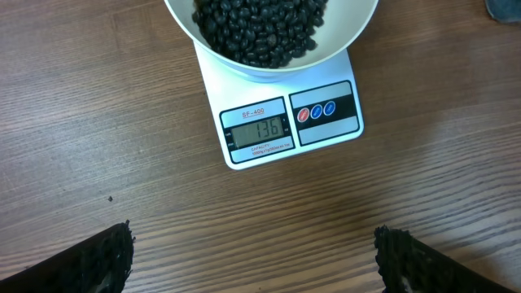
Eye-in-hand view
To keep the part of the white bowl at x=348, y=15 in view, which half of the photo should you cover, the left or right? Left.
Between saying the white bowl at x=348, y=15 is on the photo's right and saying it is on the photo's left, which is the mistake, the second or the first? The second.
